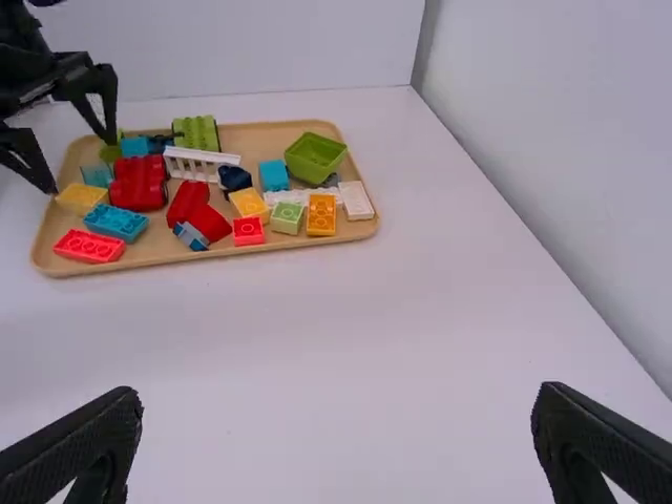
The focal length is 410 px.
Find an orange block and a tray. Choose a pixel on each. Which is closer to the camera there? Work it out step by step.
Orange block: pixel (320, 221), depth ≈ 47.4 cm
Tray: pixel (257, 142), depth ≈ 61.3 cm
Depths: 47.4 < 61.3
Closer: orange block
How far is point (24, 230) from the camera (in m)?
0.46
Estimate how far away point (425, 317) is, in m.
0.42
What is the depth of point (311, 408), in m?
0.34
